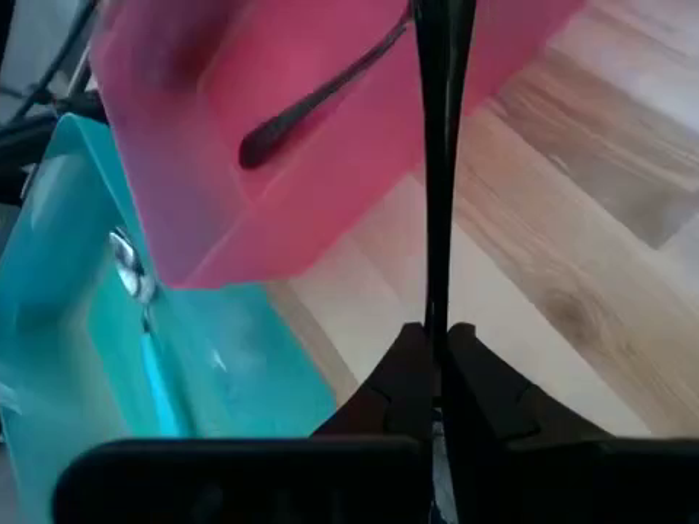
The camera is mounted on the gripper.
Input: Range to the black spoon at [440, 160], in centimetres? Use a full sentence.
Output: Seen from the camera, the black spoon at [440, 160] lies at a depth of 9 centimetres.
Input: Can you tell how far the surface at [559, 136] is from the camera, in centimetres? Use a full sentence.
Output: The camera is separated from the surface at [559, 136] by 18 centimetres.
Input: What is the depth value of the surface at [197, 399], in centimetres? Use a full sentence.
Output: From the lens, the surface at [197, 399] is about 30 centimetres away.
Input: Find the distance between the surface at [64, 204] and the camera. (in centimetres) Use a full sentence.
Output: The surface at [64, 204] is at a depth of 34 centimetres.
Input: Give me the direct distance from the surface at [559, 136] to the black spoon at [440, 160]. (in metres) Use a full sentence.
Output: Measured point to point, the surface at [559, 136] and the black spoon at [440, 160] are 0.11 metres apart.
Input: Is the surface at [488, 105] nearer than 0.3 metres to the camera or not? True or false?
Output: True
